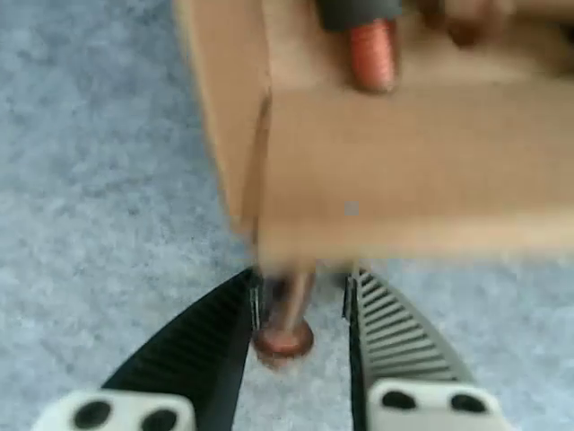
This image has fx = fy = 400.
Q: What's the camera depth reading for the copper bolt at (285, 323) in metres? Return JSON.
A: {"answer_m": 0.120}
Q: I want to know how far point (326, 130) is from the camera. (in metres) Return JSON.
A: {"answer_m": 0.077}
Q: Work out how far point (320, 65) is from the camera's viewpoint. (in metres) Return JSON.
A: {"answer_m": 0.093}
